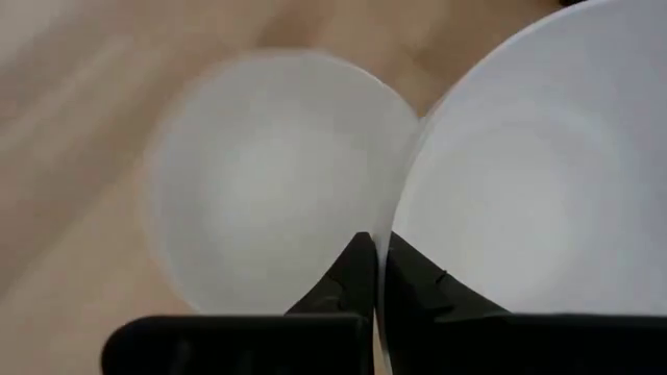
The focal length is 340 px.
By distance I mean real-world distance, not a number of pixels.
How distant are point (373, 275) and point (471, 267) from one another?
81 millimetres

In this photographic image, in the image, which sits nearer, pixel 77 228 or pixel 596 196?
pixel 596 196

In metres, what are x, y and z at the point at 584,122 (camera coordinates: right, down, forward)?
(0.103, -0.028, 0.139)

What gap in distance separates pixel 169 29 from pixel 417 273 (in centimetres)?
34.0

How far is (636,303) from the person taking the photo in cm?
14.8

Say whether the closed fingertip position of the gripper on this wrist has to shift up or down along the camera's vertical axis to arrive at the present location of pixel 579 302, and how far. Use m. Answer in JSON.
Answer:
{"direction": "down", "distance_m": 0.031}

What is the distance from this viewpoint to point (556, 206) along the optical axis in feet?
0.478

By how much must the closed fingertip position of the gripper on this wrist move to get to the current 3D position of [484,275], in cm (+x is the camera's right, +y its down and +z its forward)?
(5.3, 1.7, 3.4)

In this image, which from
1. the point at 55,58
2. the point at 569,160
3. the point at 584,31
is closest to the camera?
the point at 584,31

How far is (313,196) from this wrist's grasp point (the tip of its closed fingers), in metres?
0.193

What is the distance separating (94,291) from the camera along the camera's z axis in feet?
0.820

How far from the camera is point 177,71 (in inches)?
12.01

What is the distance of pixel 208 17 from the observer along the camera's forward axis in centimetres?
32.4

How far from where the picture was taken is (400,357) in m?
0.070

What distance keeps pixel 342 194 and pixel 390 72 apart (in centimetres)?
14.2

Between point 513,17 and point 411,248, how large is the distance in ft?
1.397

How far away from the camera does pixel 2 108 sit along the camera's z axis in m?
0.269

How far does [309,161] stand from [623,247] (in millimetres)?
225

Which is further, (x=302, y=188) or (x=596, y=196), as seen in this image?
(x=302, y=188)

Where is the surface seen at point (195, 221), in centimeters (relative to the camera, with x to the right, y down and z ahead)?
(-11.6, 2.5, 27.6)

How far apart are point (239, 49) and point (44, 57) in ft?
0.532

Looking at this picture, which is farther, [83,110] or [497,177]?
[83,110]

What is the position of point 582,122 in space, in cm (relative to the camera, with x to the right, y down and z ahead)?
(10.2, -2.8, 13.9)

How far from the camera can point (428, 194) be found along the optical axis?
134mm

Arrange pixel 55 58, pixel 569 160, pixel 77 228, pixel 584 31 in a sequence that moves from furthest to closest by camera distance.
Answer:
pixel 55 58 > pixel 77 228 > pixel 569 160 > pixel 584 31

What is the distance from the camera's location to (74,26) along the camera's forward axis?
0.297m

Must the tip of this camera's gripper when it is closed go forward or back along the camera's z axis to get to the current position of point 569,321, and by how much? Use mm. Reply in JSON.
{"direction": "back", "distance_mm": 74}
